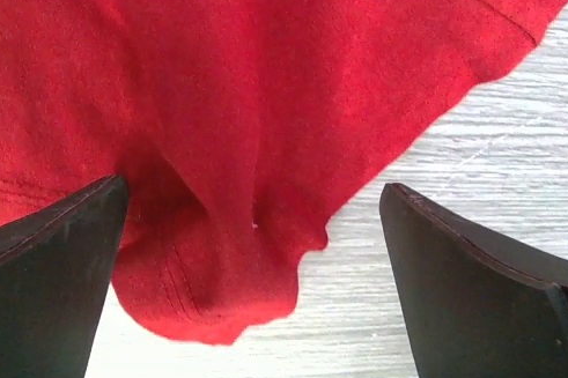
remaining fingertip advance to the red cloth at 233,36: 3 centimeters
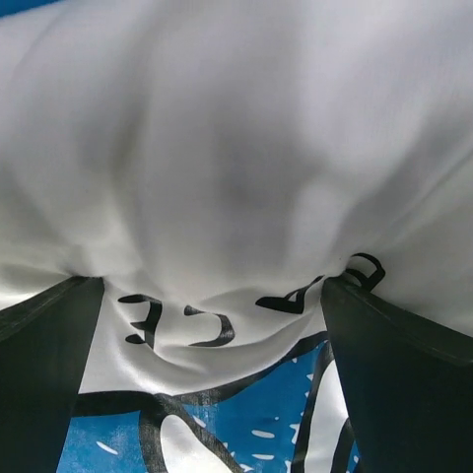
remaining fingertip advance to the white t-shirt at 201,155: 1 centimeter
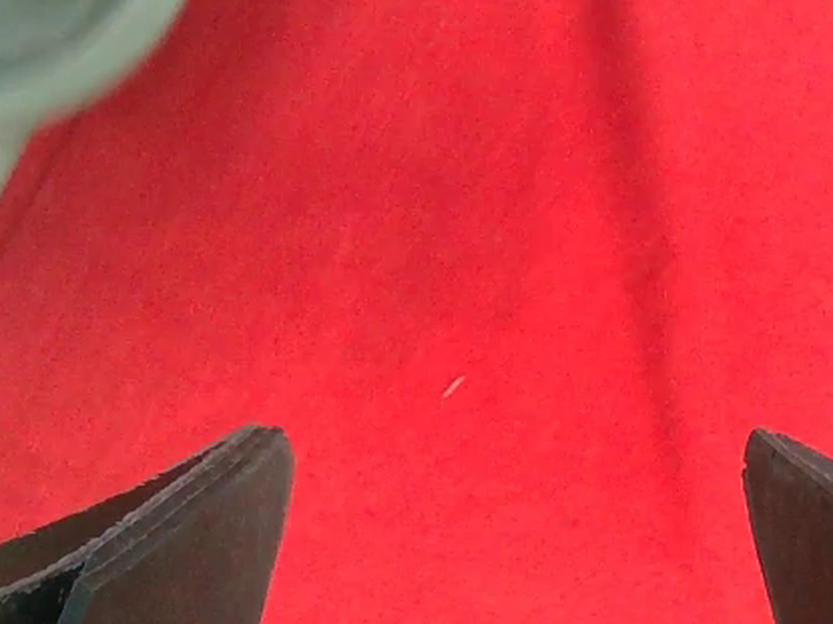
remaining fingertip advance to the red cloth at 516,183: 13 centimeters
